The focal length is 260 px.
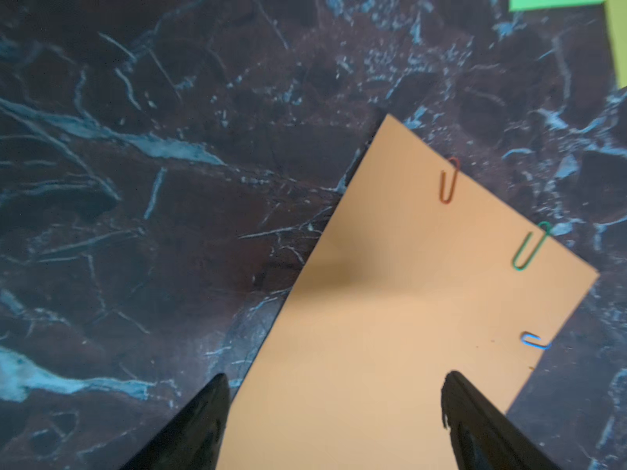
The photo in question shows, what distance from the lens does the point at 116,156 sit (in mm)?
113

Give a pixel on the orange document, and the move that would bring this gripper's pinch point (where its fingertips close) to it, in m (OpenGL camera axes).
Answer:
(389, 304), offset (0.031, 0.016, -0.039)

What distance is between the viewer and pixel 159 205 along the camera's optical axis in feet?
0.386

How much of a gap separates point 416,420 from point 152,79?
0.670ft

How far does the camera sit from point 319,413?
0.464ft

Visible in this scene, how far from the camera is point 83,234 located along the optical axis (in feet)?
0.384

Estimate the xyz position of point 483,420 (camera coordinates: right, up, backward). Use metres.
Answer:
(0.046, -0.047, -0.068)

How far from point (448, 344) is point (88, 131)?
19.1 cm

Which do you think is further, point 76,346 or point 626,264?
point 626,264

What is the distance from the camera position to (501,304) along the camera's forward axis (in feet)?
0.461

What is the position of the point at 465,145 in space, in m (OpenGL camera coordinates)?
(0.076, 0.042, -0.124)

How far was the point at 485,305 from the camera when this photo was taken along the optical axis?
13.9cm

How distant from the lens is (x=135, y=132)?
0.368 feet

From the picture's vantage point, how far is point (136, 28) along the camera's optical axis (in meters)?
0.106

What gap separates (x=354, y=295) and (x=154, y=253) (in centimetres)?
9.2

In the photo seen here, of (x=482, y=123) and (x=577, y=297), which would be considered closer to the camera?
(x=482, y=123)

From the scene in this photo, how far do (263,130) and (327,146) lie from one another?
0.028 meters

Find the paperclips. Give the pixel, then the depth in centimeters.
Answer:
[450,181], 12.6 centimeters
